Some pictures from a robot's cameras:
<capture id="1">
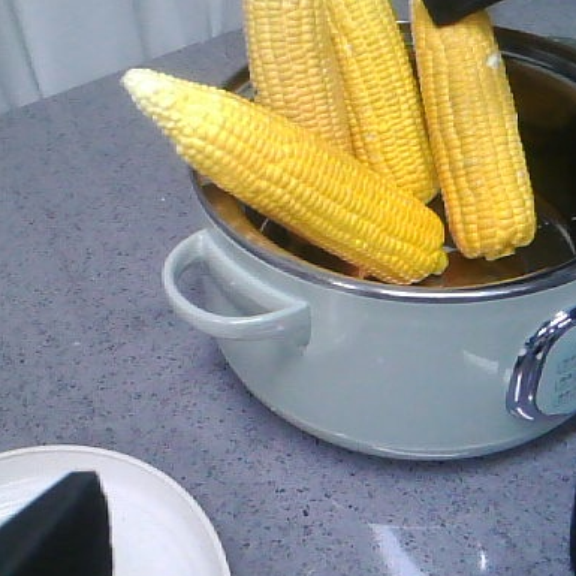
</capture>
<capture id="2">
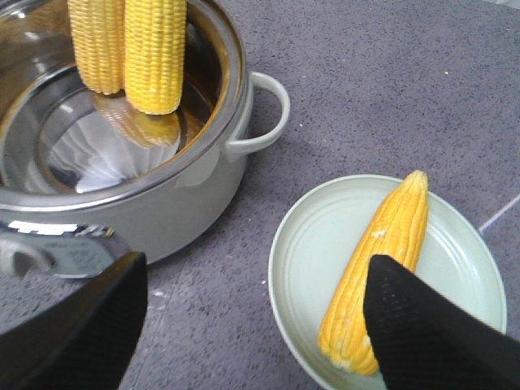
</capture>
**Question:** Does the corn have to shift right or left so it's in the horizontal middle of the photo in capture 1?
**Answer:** left

